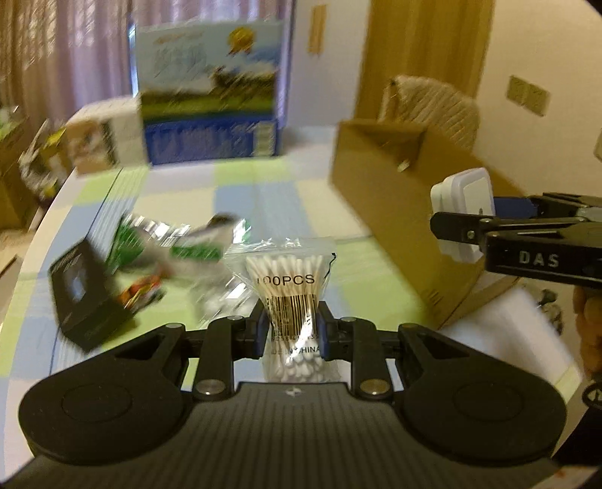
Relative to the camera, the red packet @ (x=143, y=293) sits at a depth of 29 centimetres.
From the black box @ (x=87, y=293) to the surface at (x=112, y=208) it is 24 centimetres.
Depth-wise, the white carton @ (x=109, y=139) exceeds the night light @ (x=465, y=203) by 29 centimetres.
